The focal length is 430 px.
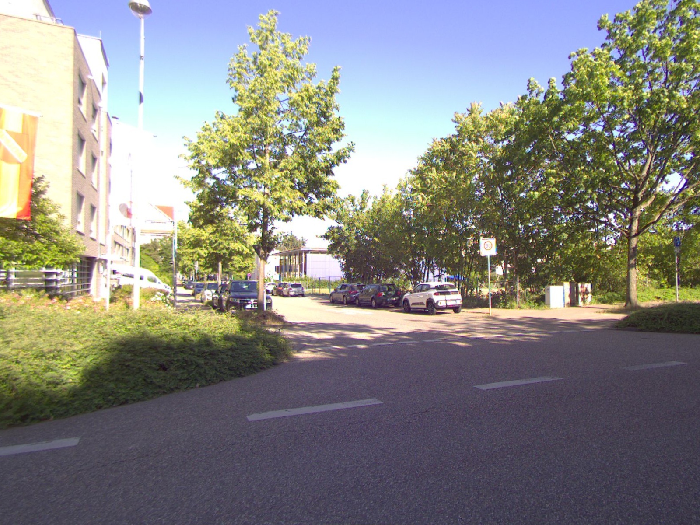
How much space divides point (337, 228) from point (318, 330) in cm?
2685

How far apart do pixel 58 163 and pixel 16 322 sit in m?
16.8

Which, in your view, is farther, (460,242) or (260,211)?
(460,242)

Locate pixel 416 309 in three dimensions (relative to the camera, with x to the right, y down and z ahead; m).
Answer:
(3.26, 2.25, 21.02)

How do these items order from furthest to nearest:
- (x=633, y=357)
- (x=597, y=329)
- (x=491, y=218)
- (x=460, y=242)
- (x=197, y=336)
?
(x=460, y=242) > (x=491, y=218) > (x=597, y=329) > (x=633, y=357) > (x=197, y=336)

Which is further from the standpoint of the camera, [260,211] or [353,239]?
[353,239]

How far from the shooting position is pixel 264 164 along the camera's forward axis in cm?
1430

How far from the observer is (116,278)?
105ft

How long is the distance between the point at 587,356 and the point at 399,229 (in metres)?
20.7

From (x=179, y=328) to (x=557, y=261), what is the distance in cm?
2259

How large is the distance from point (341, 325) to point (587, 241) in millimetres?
13977

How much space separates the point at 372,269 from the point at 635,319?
23397 mm

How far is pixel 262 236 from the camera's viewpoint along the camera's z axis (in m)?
15.4

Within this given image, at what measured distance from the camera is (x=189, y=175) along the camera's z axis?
1651 cm

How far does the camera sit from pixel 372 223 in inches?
1386

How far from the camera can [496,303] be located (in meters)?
21.2

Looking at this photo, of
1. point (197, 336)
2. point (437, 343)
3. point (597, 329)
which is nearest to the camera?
point (197, 336)

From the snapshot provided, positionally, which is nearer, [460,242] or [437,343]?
[437,343]

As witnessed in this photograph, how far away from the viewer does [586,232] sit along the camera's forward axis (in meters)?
23.4

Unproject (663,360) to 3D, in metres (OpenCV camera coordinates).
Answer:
(5.55, 1.67, 7.38)

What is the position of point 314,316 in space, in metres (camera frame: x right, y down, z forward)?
(-1.43, 2.14, 17.70)

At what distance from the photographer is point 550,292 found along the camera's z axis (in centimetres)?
1924

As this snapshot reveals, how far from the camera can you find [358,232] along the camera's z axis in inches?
1646
